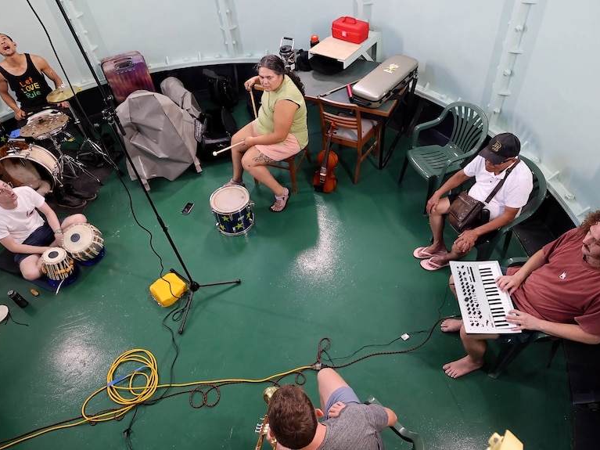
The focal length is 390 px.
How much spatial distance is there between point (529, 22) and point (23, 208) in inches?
165

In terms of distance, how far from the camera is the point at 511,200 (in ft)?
8.60

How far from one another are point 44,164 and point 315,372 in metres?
3.13

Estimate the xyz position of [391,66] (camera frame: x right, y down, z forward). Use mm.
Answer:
(864, -1497, 3671)

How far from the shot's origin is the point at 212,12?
4690 mm

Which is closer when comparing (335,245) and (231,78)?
(335,245)

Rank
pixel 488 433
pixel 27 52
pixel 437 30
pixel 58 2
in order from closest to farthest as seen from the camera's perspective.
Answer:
pixel 58 2 → pixel 488 433 → pixel 437 30 → pixel 27 52

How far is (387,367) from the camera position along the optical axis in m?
2.75

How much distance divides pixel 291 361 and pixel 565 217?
234 centimetres

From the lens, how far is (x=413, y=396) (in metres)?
2.60

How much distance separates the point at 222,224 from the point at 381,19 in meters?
2.65

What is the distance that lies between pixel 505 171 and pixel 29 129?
4.10 metres

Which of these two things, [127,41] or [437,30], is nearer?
[437,30]

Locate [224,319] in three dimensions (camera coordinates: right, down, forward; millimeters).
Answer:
(-600, 750, 3109)

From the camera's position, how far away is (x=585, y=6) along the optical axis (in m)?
2.41

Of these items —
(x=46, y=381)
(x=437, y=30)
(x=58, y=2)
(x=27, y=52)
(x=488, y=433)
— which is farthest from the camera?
(x=27, y=52)

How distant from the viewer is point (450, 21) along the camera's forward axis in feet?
11.2

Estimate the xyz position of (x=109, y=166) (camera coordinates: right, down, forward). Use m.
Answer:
(-2.19, -0.68, 4.54)

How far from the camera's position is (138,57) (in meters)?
4.43

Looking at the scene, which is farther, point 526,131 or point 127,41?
point 127,41

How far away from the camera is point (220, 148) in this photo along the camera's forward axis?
4332 mm

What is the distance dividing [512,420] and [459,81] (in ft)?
9.40

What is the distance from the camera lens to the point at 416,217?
3669 mm
